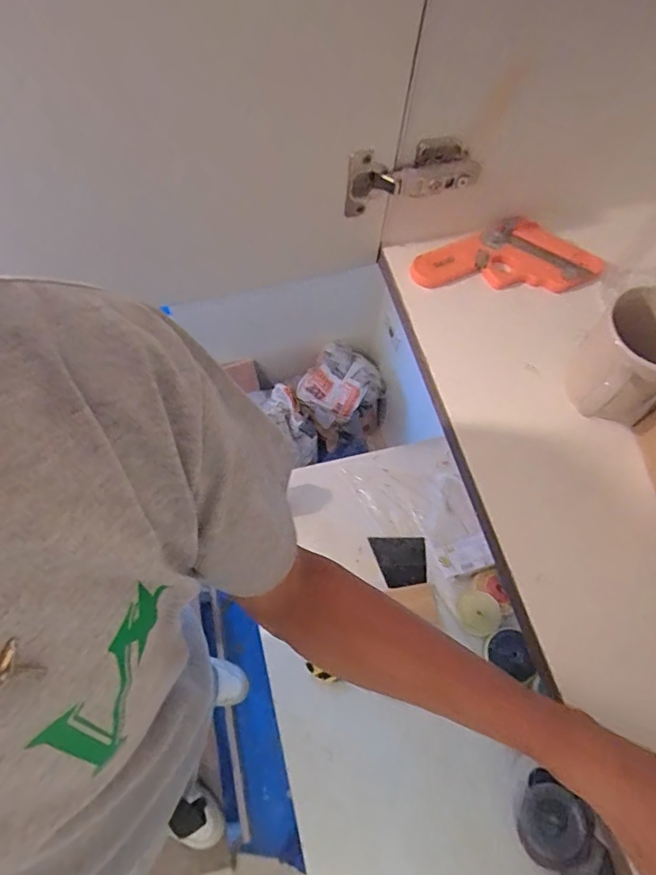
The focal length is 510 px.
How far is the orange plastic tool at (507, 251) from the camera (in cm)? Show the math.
Opposite edges: (411, 262), (605, 270)
Physical size across the view ≈ 19.5 cm
Apparent size = √((605 − 411)² + (270 − 262)²) = 194 px
Distance = focal length × physical size ÷ apparent size = 510 × 19.5 ÷ 194 = 51.3 cm
